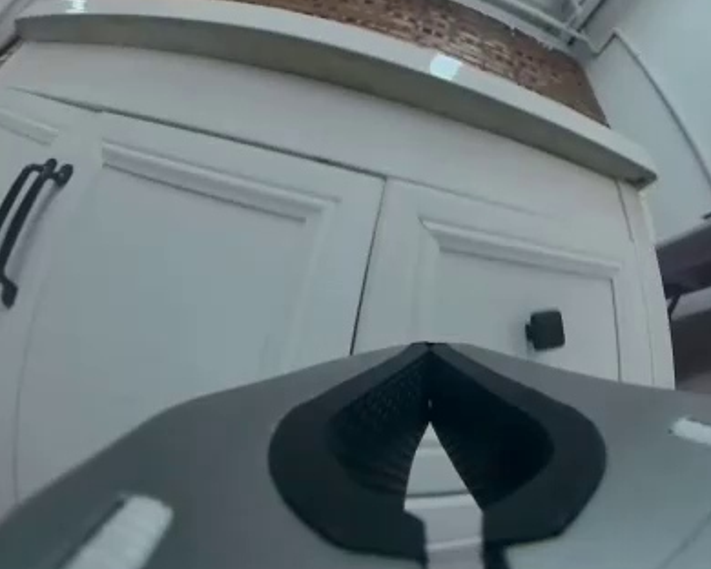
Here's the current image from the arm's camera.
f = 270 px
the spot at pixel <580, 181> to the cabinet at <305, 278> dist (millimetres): 305
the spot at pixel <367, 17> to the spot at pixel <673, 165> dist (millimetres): 1663
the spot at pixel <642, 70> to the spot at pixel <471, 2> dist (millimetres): 1219
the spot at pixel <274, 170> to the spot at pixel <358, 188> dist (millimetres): 66
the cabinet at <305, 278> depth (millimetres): 189
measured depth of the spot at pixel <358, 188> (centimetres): 20.2
